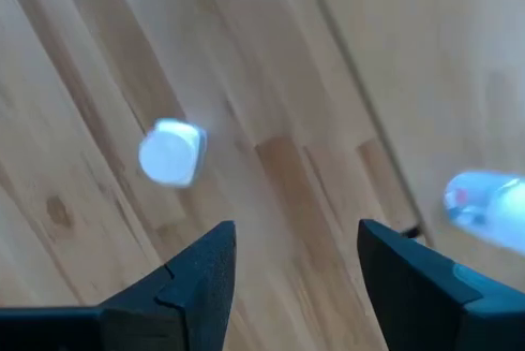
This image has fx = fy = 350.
[request] As a diptych made by cutting this image in two, which panel shows the white cap near [173, 145], right or left?
[reply] left
[request] From the point of view of a person staring straight into this camera, is the white cap near [173, 145] toward their right or left?
[reply] right
